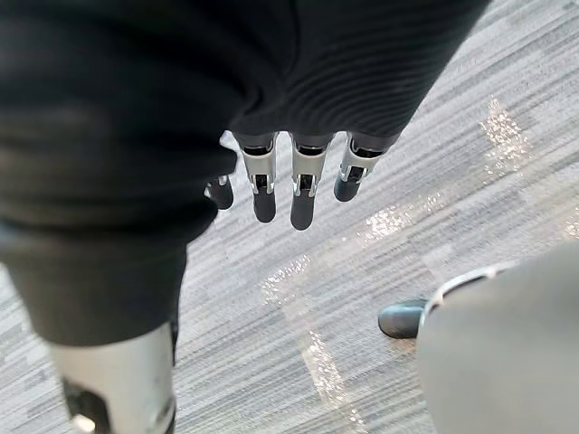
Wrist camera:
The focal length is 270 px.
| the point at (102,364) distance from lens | 5.2 centimetres |
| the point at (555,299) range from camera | 13.7 centimetres |
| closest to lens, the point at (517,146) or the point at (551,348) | the point at (551,348) |
